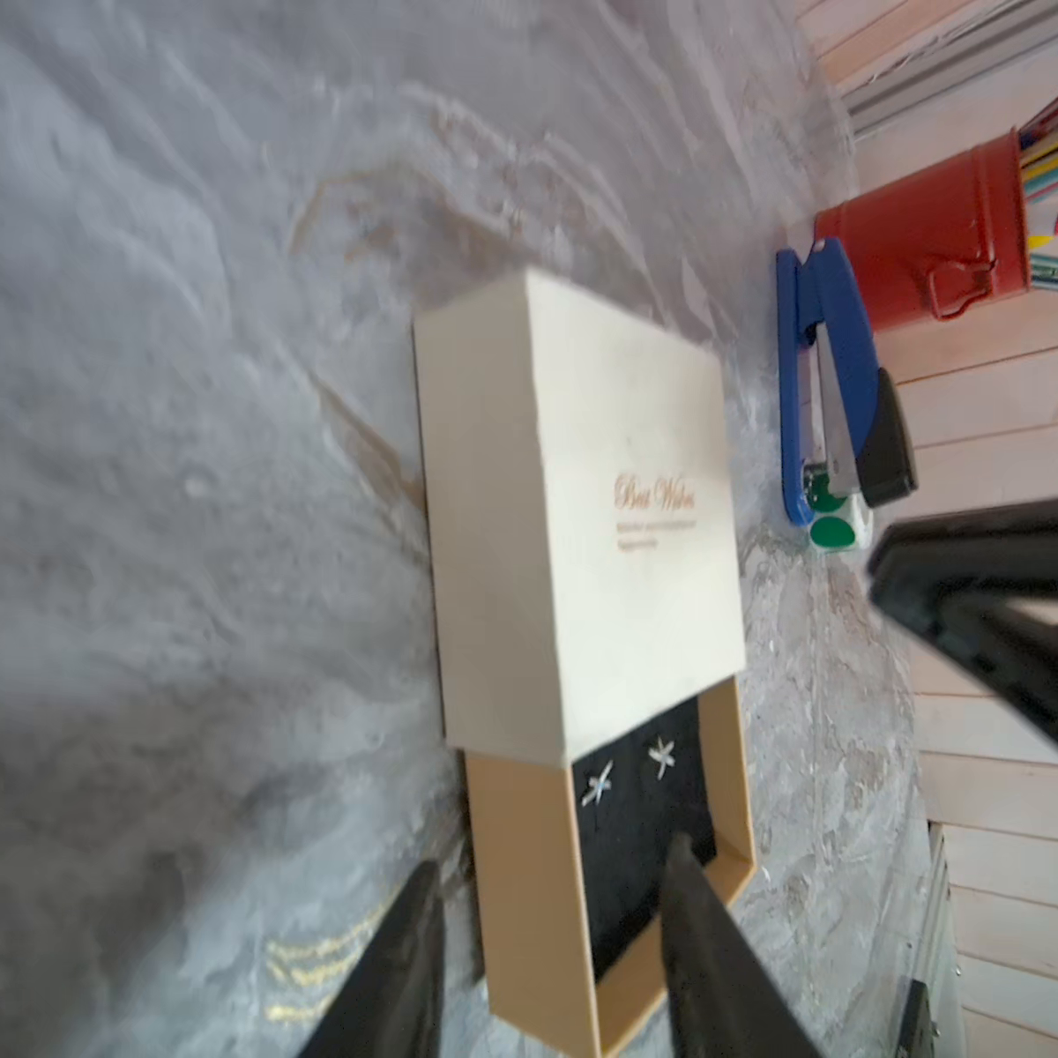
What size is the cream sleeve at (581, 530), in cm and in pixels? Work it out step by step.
Real span ≈ 9.2 cm
Endpoints: (562, 280), (599, 744)
Span in pixels = √((599 - 562)² + (744 - 280)²) = 465 px
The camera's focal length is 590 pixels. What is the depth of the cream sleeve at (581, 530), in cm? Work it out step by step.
Distance from the camera = focal length × real span / span in pixels = 590 × 9.2 / 465 = 11.7 cm
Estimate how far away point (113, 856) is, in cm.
8.7
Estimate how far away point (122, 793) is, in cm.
8.9
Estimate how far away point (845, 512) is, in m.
0.341
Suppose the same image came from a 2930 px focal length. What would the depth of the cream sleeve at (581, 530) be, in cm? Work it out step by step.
Distance from the camera = focal length × real span / span in pixels = 2930 × 9.2 / 465 = 58.0 cm
